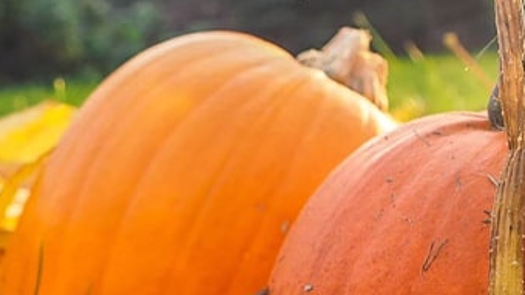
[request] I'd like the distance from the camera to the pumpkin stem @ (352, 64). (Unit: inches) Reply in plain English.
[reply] The pumpkin stem @ (352, 64) is at a depth of 34.1 in.
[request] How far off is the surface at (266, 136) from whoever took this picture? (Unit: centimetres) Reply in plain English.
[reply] The range from the camera to the surface at (266, 136) is 79.9 cm.
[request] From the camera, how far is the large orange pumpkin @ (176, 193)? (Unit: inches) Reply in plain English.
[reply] The large orange pumpkin @ (176, 193) sits 31.2 in from the camera.
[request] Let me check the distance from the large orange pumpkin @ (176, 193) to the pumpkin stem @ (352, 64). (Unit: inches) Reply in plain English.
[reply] Measured in 3D, the distance from the large orange pumpkin @ (176, 193) to the pumpkin stem @ (352, 64) is 5.1 in.
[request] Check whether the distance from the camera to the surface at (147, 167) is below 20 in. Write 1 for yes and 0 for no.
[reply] 0
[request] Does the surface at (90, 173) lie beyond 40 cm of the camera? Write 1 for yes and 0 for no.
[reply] 1
